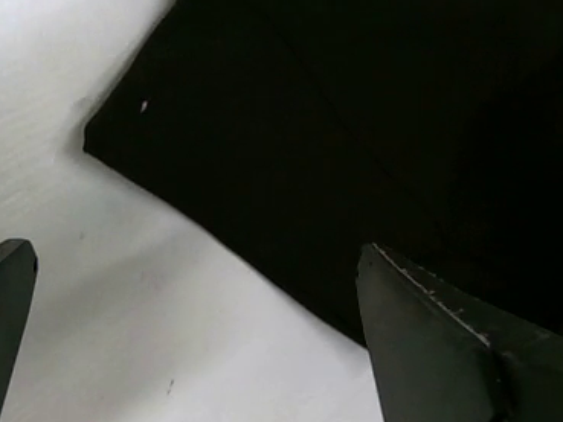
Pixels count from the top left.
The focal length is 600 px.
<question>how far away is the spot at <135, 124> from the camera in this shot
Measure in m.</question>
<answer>0.188 meters</answer>
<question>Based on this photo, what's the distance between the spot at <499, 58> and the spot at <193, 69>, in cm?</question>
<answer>18.5 centimeters</answer>
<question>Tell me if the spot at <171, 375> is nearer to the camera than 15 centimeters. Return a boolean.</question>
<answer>False</answer>
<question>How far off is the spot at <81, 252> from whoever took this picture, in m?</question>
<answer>0.191 meters</answer>
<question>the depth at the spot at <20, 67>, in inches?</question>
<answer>6.3 inches</answer>
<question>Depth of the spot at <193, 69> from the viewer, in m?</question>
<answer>0.196 meters</answer>
